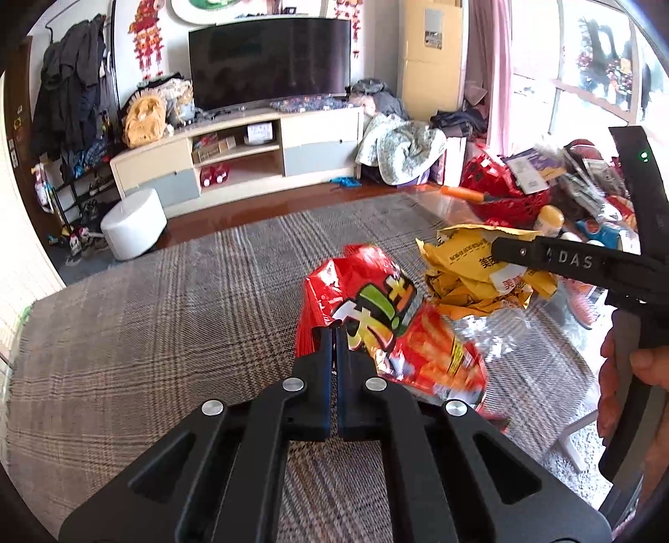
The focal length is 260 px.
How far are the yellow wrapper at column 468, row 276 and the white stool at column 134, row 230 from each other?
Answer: 1231 millimetres
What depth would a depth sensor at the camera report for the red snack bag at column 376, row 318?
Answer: 173 millimetres
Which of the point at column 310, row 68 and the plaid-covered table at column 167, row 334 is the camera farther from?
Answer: the point at column 310, row 68
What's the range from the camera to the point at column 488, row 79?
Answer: 1203 millimetres
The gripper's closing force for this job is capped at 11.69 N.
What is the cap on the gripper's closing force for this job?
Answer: The closing force is capped at 11.69 N.
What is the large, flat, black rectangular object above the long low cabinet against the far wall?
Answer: It is a television.
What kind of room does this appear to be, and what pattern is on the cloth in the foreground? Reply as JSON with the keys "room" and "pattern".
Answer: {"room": "living room", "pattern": "plaid"}
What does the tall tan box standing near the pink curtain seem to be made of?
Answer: It seems to be made of cardboard.
